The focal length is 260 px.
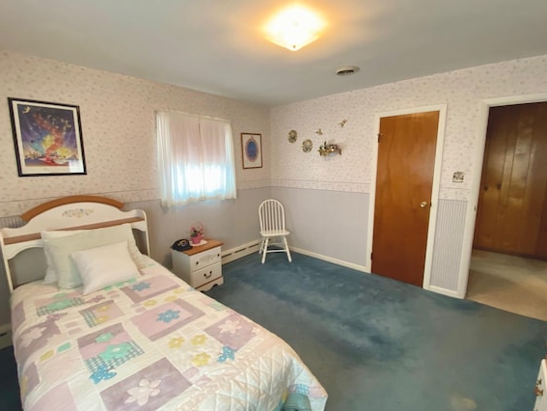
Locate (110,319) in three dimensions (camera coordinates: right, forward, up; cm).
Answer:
(-99, 150, -69)

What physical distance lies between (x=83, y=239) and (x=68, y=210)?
384 millimetres

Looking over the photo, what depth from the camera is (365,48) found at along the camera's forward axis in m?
2.01

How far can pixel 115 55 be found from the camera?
2.02 meters

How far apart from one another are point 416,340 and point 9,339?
3395mm

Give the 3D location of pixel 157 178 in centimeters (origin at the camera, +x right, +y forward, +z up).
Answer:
(-132, 285, 31)

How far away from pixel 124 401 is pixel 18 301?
1.39 m

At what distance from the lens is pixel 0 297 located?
2021 mm

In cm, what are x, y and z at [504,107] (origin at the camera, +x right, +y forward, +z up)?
(330, 378, 141)

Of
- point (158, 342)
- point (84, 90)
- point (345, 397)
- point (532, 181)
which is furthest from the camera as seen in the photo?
point (532, 181)

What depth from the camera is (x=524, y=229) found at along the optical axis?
12.9 feet

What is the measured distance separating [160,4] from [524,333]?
11.9ft

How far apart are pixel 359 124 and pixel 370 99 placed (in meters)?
0.31

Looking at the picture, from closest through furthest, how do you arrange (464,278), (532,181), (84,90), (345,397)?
(345,397) → (84,90) → (464,278) → (532,181)

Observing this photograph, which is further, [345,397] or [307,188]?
[307,188]

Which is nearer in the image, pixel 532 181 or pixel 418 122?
pixel 418 122

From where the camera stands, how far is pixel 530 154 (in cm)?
375

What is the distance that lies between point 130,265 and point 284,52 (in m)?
2.11

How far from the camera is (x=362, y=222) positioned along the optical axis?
3.42 m

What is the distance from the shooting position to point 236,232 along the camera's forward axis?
3856mm

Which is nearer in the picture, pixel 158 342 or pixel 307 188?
pixel 158 342

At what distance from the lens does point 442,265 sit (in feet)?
9.43

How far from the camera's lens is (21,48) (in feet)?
6.09
